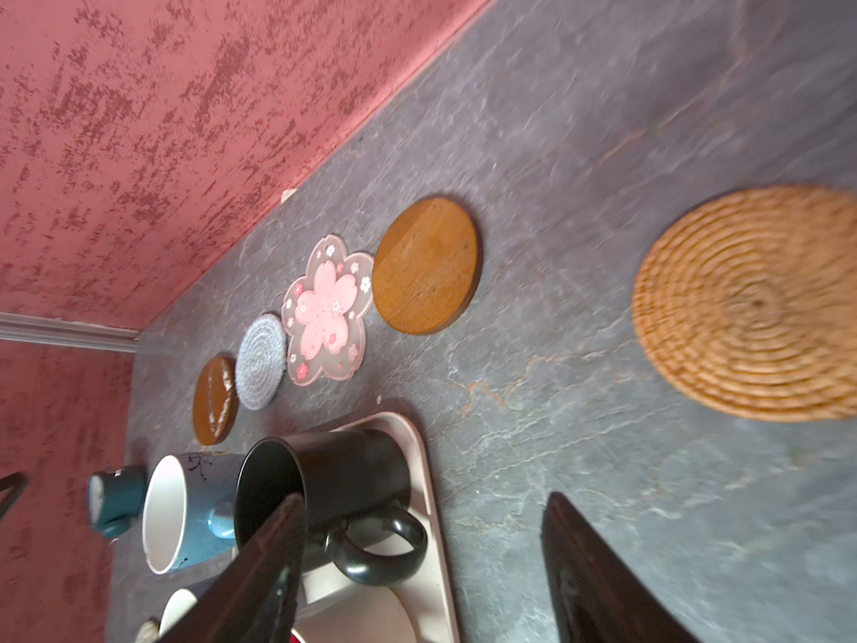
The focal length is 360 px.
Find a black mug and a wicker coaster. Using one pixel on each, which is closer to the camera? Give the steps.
Black mug: pixel (333, 478), depth ~ 22.6 cm
Wicker coaster: pixel (785, 305), depth ~ 16.9 cm
Depths: 16.9 < 22.6
Closer to the camera: wicker coaster
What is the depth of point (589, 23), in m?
0.260
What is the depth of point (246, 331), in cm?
48.4
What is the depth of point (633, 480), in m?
0.197
